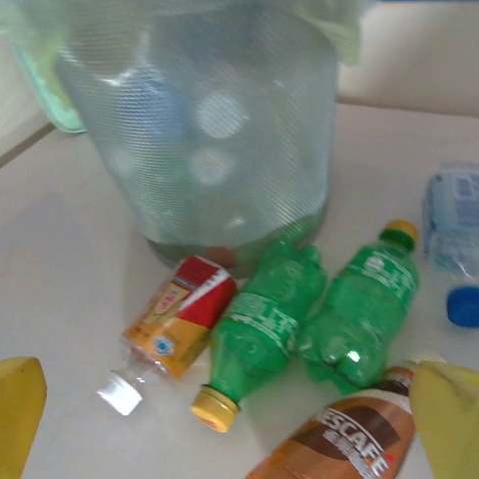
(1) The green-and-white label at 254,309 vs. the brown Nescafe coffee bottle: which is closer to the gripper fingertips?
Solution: the brown Nescafe coffee bottle
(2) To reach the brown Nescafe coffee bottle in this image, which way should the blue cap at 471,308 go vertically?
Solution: down
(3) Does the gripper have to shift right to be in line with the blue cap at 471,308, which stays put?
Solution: yep
